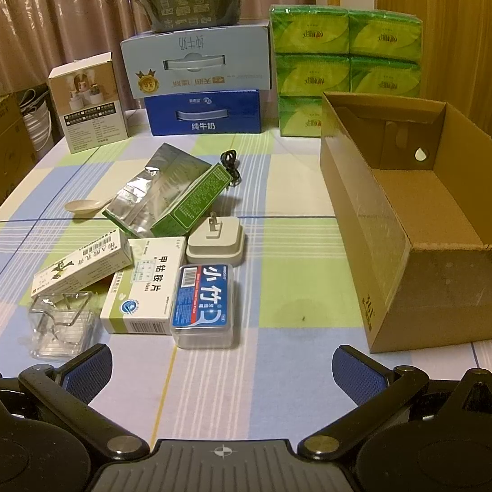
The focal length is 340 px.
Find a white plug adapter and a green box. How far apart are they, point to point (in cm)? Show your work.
White plug adapter: pixel (216, 243), depth ≈ 37.2 cm
Green box: pixel (195, 200), depth ≈ 39.7 cm
Offset in the image plane ≈ 6.0 cm
Depth offset = 39.7 - 37.2 = 2.5 cm
Straight-line distance = √(offset in the image plane² + depth offset²) = √(6.0² + 2.5²) = 6.5 cm
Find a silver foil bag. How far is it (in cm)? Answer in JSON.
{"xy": [152, 194], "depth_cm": 42.9}
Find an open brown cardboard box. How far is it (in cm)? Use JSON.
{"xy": [448, 234], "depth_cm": 38.1}
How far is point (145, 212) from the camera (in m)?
0.423
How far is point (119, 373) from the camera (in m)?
0.296
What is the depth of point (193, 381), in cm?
28.6
